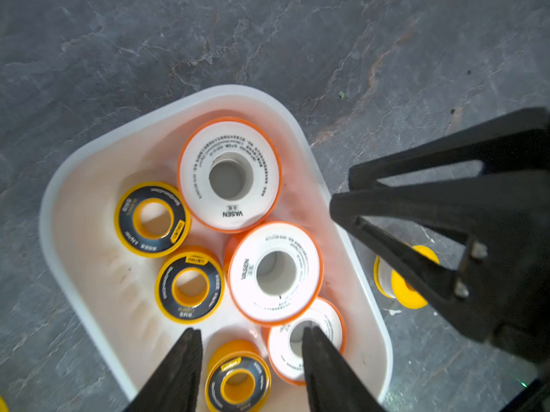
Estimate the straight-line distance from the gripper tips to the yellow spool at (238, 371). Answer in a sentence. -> Measured from the fingertips, the yellow spool at (238, 371) is 127 mm away.
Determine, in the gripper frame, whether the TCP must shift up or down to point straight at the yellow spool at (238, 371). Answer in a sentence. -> For pointing at the yellow spool at (238, 371), the required vertical shift in gripper coordinates is down.
